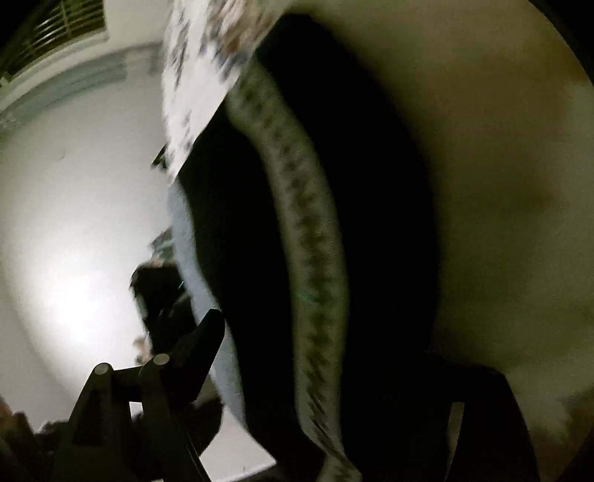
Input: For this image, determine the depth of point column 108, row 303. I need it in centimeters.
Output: It's roughly 162.4cm from the lens.
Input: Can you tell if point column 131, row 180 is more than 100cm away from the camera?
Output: Yep.
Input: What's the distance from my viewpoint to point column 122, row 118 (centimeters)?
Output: Around 133.4cm.
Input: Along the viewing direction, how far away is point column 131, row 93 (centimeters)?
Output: The depth is 128.1cm.
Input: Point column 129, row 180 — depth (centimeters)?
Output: About 156.7cm from the camera.
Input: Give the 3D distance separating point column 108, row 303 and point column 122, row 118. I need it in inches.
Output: 68.0in
